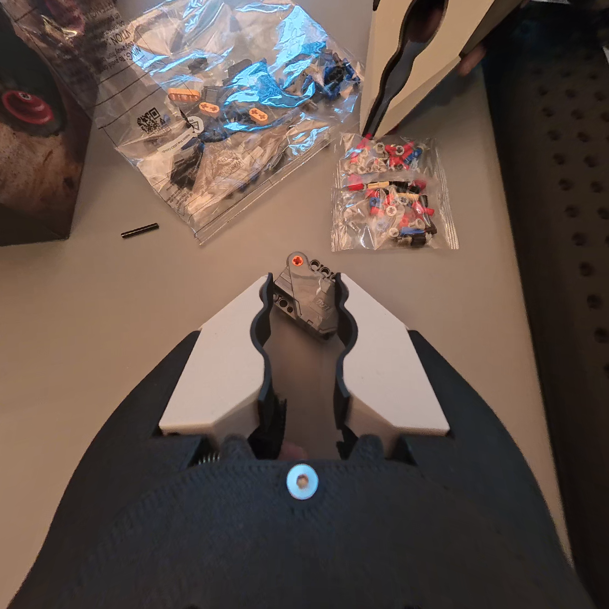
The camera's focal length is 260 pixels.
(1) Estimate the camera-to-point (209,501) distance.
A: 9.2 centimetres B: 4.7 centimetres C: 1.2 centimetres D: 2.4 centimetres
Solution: B
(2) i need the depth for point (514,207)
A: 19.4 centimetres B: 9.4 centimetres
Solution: A
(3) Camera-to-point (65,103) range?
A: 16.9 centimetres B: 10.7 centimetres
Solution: A
